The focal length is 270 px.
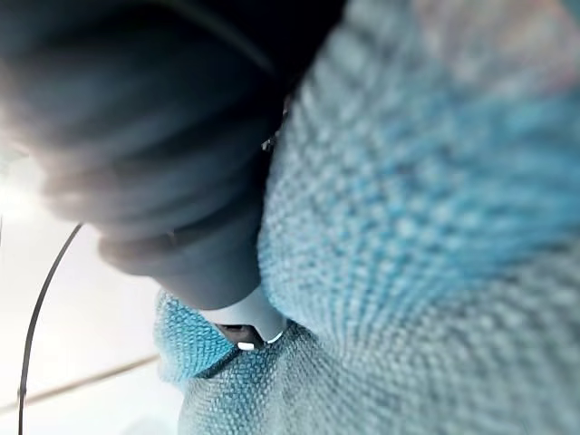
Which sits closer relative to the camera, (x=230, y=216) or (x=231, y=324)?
(x=230, y=216)

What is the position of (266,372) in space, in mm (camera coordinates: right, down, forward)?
(-6, 47, 90)

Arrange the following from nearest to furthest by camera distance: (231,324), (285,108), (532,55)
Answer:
(532,55) < (285,108) < (231,324)

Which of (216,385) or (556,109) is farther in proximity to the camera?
(216,385)

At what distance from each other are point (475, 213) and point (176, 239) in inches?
2.16

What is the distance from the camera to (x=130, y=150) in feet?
0.149

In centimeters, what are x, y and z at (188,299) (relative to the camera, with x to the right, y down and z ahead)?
(-2.6, 1.9, 7.5)

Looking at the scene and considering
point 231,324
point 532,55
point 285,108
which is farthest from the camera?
point 231,324

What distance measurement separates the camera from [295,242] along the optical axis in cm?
6.0

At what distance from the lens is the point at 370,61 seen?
0.039 metres

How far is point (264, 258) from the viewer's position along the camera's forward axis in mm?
72

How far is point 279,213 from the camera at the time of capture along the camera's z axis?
0.060 metres

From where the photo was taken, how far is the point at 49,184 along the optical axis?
0.051 m

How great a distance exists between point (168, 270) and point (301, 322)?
0.119 feet

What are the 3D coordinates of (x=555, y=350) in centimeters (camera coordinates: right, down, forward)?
(3.5, 1.6, 3.5)

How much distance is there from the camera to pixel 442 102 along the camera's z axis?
0.038 m

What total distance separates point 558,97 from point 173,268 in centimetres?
7.1

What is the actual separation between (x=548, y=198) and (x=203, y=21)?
0.055 metres

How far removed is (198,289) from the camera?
2.79 inches

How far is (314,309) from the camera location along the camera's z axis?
0.066 m

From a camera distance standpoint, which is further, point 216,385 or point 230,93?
point 216,385

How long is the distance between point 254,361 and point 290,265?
50mm
